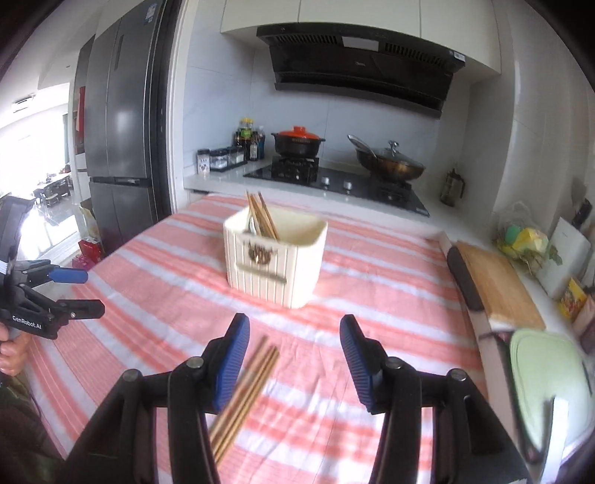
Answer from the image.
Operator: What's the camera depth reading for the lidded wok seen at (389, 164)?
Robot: about 770 millimeters
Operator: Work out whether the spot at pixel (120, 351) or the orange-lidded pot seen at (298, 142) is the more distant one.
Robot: the orange-lidded pot seen at (298, 142)
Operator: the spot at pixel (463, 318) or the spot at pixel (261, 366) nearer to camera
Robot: the spot at pixel (261, 366)
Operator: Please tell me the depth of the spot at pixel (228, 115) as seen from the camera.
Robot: about 1009 millimeters
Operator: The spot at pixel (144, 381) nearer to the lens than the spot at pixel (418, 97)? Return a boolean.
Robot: true
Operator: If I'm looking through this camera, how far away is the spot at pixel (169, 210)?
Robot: about 893 millimeters
